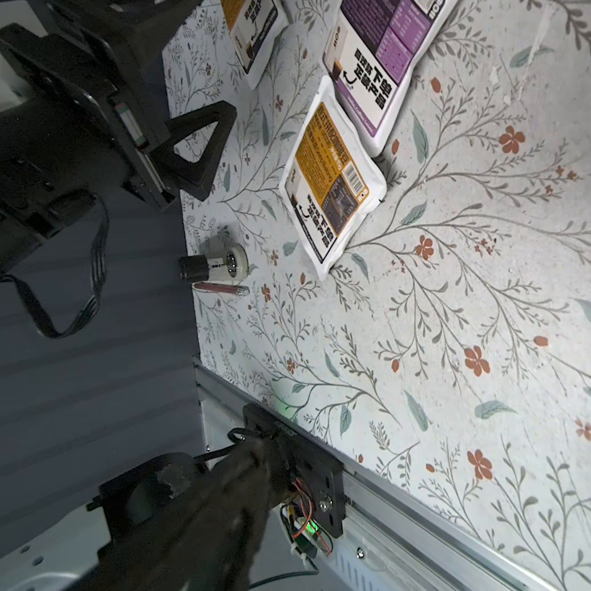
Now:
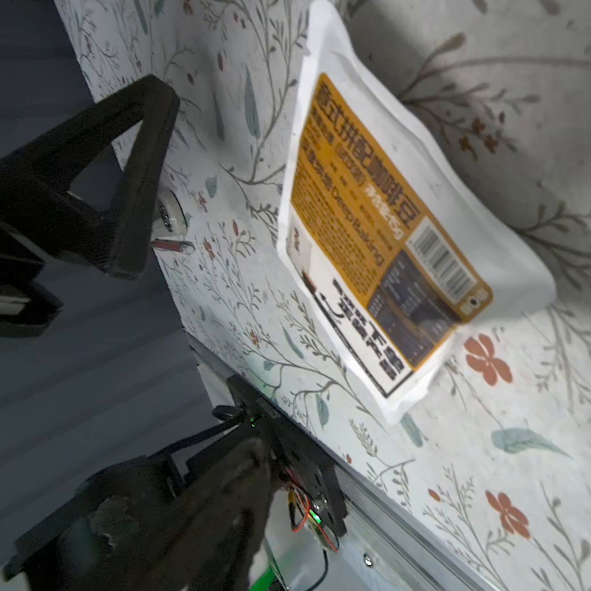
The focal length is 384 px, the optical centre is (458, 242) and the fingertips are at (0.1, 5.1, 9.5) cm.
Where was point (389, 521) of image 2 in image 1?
[388, 509]
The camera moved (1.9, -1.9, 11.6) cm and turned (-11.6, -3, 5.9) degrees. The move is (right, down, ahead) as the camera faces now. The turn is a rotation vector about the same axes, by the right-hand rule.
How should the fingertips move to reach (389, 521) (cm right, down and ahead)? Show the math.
Match in image 1: (388, 509)
Lens distortion: small
Corrected for the turn = (388, 509) rotated by (11.6, 3, -5.9) degrees = (436, 410)
Disparity in y = 410 - 521 = -111 px
Pixels from centre = 410 - 242 = 168 px
Depth = (focal length × move down - pixels from centre × move ahead) / disparity = (384 × (-1.9) - 168 × 11.6) / (-111) = (-729.6 - 1948.8) / (-111) = -2678.4 / (-111) = 24.1 cm
Right of the camera ≈ -4.3 cm
Down from the camera ≈ 16.4 cm
Offset = (right, down, depth) - fingertips = (-4.3, 16.4, 24.1) - (0.1, 5.1, 9.5) = (-4.4, 11.3, 14.6) cm
Is that point where the fingertips would close? no
